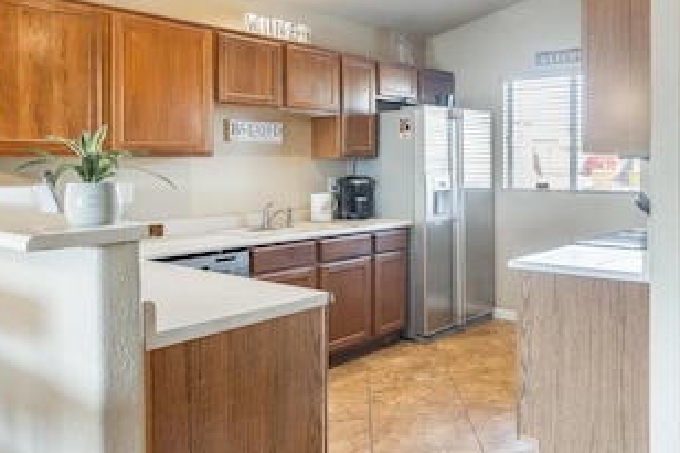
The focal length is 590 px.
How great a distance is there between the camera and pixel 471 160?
4.93m

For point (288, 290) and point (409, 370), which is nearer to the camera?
point (288, 290)

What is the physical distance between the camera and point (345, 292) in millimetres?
4309

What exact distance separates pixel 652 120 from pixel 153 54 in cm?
277

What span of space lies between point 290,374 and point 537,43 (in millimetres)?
3877

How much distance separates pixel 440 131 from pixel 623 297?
2.62 meters

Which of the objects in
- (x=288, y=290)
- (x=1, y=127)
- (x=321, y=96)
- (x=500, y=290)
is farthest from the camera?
(x=500, y=290)

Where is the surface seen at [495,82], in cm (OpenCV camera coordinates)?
(143, -131, 509)

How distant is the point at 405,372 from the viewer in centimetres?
409

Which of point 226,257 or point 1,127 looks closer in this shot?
point 1,127

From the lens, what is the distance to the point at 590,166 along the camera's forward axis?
457 cm

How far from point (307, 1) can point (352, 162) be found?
1368 mm

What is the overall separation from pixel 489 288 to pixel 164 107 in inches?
121

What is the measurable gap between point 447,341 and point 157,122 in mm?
2639

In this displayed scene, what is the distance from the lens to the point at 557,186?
4788 mm

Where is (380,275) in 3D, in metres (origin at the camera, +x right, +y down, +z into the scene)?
(0.35, 0.35, 4.55)

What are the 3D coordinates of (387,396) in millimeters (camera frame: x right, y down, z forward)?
(326, 1013, 3693)

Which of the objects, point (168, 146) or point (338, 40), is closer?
point (168, 146)

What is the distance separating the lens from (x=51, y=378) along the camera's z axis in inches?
71.4

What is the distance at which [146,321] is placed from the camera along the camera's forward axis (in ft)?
5.57

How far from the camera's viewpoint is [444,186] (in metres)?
4.72

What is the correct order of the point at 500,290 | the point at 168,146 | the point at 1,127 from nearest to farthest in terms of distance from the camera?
the point at 1,127 < the point at 168,146 < the point at 500,290

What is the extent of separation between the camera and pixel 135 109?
11.6 ft
